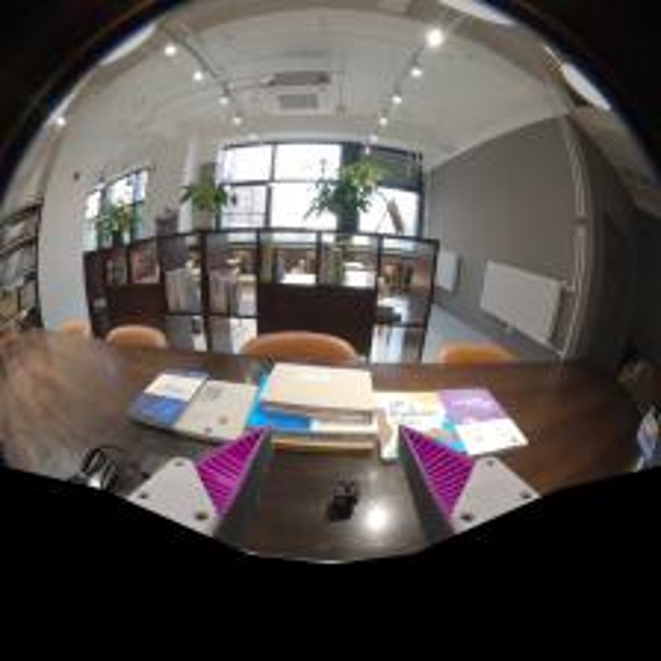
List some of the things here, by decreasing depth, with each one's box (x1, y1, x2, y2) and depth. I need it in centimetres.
white radiator: [434, 251, 457, 292], 466.6 cm
white radiator: [481, 263, 564, 345], 232.1 cm
green potted plant: [180, 174, 239, 227], 166.6 cm
dark wooden bookshelf: [83, 227, 437, 363], 162.2 cm
green potted plant: [304, 159, 390, 221], 147.3 cm
orange chair: [437, 345, 516, 363], 95.5 cm
orange chair: [239, 330, 360, 360], 94.8 cm
orange chair: [106, 325, 168, 348], 92.5 cm
purple book: [437, 390, 528, 457], 55.6 cm
blue and white book: [127, 369, 210, 428], 55.4 cm
light gray book: [174, 381, 257, 443], 55.3 cm
light gray book: [260, 363, 375, 422], 55.2 cm
blue and white book: [245, 375, 378, 443], 48.4 cm
small black object: [333, 481, 360, 513], 34.4 cm

